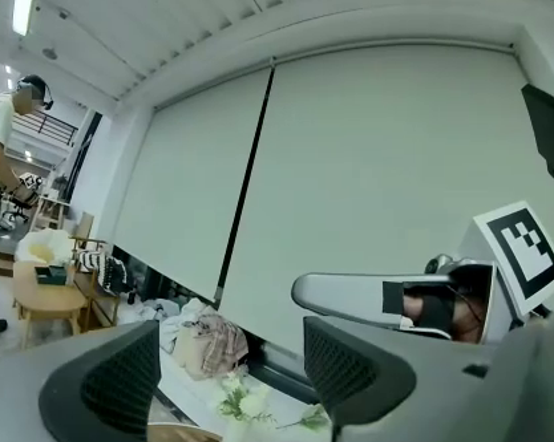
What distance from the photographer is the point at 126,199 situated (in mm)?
1950

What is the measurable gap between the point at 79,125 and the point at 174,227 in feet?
22.39

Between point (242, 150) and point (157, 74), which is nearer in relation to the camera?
point (242, 150)

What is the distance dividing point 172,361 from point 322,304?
1258mm

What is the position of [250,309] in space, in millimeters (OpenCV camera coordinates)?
(-135, 494, 1048)

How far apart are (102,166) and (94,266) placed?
6.302 feet

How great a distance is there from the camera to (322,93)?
3.920 feet

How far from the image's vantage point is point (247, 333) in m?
1.13

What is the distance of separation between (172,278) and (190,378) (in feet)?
2.41

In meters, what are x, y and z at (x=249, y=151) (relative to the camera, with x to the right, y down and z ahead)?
(-0.179, -0.468, 1.307)

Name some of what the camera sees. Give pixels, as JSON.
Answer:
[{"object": "white flower vase", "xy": [235, 429]}]

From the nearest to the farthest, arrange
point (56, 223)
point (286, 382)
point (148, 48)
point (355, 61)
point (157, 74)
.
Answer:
point (286, 382) < point (355, 61) < point (148, 48) < point (157, 74) < point (56, 223)

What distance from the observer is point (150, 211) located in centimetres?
164.7

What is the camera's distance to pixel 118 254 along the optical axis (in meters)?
1.97

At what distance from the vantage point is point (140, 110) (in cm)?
201.2

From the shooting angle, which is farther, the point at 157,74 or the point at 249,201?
the point at 157,74

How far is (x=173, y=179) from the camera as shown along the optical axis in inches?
63.21

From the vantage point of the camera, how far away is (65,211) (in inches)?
95.72
